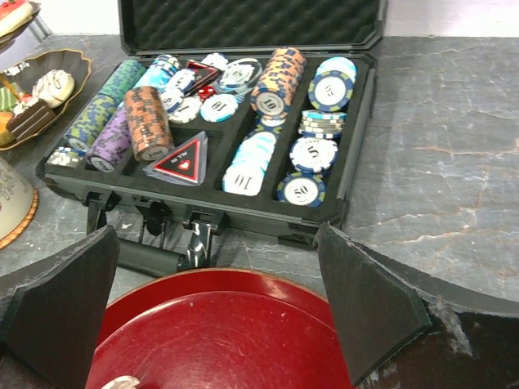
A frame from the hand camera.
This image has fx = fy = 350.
the red tray seen at [213, 328] lateral offset - Left 0.4 cm
axial distance tip to the orange coaster seen at [11, 237] - 13.7 cm
jaw tip to the black case seen at [187, 27] distance - 38.3 cm
the orange coaster seen at [11, 237] left or right of hand - Left
distance camera to the red tray seen at [213, 328] - 28.2 cm
